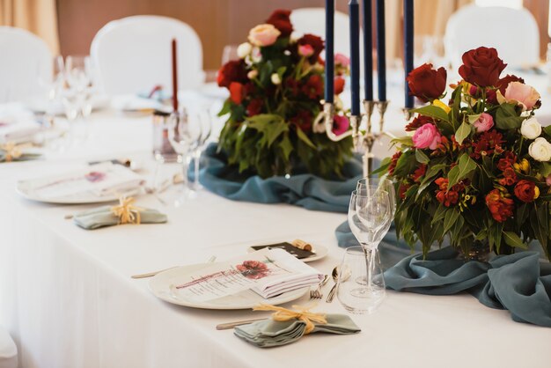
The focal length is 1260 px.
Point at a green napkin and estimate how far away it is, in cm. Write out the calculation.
Location: (291, 330)
Edge pixels: (237, 335), (359, 327)
Size in the image = √((359 - 237)² + (335 - 327)²) = 122 px
Actual size ≈ 18.6 cm
Distance = focal length · actual size / size in the image = 1260 · 18.6 / 122 = 192.1 cm
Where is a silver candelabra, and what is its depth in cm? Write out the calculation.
Location: (356, 132)
Edge pixels: (319, 114), (394, 137)
Size in the image = √((394 - 319)² + (137 - 114)²) = 78 px
Actual size ≈ 15.8 cm
Distance = focal length · actual size / size in the image = 1260 · 15.8 / 78 = 255.2 cm
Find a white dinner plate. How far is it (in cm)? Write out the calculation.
Location: (224, 302)
Edge pixels: (149, 284), (307, 291)
Size in the image = √((307 - 149)² + (291 - 284)²) = 158 px
Actual size ≈ 25.7 cm
Distance = focal length · actual size / size in the image = 1260 · 25.7 / 158 = 204.9 cm
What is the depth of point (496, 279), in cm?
200.8
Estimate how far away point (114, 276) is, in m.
2.183
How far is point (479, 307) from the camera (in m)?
2.036
